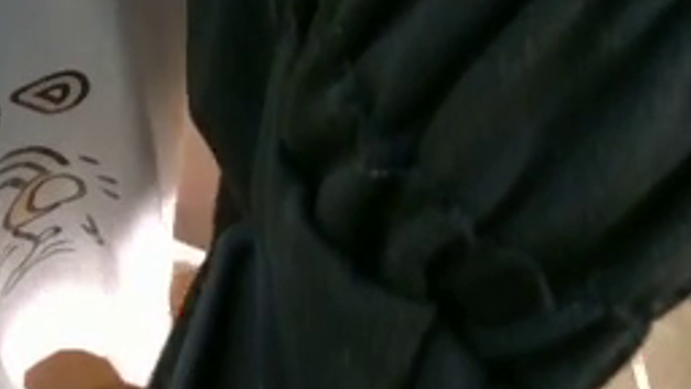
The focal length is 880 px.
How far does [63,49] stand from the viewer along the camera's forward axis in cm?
35.2

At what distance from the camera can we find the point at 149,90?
433mm

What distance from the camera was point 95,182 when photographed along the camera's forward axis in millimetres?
468

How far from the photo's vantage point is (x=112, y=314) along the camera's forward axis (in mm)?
663

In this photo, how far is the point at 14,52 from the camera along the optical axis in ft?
1.08

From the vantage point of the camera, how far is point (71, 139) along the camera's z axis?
1.365ft
